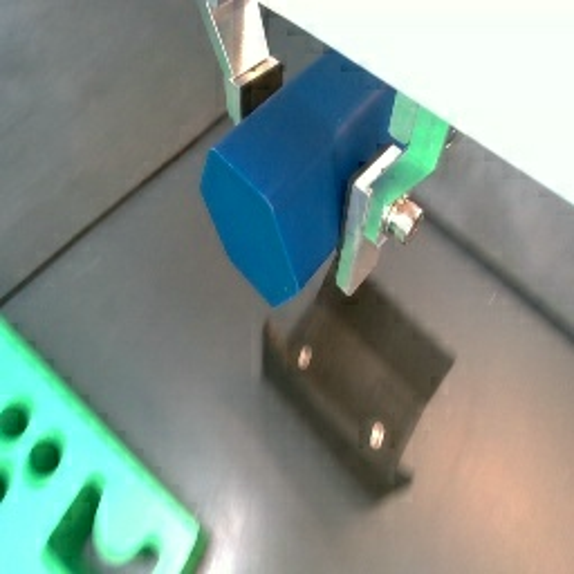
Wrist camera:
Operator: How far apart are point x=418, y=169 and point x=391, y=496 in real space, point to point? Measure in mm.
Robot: 231 mm
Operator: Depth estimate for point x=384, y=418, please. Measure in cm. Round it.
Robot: 29 cm
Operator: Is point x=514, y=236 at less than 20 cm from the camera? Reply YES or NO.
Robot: NO
